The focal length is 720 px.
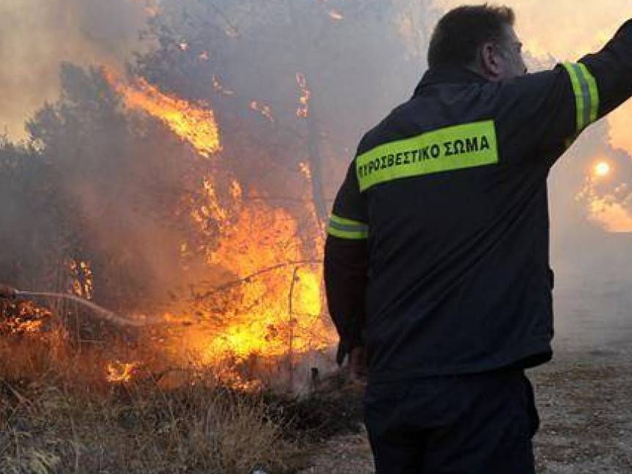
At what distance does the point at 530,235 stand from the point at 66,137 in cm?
1474

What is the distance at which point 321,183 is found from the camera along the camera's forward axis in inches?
489

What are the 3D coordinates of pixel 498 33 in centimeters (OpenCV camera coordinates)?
(50, -56, 199)

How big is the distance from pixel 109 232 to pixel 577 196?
3099 cm

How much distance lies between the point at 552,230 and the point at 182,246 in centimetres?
2883

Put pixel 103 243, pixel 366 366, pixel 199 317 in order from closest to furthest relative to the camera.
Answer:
pixel 366 366 < pixel 199 317 < pixel 103 243

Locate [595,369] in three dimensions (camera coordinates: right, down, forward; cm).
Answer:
(272, 129, 714)

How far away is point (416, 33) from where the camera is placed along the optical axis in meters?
15.1

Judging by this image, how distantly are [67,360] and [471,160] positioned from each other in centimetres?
754

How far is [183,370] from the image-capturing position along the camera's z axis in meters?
6.38

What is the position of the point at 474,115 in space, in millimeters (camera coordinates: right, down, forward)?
(378, -291, 1736)

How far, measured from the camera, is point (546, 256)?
5.89 feet

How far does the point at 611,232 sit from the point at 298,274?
30.7 metres

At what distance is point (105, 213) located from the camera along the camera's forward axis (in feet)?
40.1

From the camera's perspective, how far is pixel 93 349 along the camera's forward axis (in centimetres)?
908

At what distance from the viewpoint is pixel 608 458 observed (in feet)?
14.9

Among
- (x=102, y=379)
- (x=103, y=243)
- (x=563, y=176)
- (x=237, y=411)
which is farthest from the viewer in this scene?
(x=563, y=176)

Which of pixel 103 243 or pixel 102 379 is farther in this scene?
pixel 103 243

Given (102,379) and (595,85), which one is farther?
(102,379)

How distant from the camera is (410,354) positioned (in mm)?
1761

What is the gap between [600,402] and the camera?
5.83m

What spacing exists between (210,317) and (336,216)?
7.89 meters

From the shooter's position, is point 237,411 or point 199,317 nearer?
point 237,411
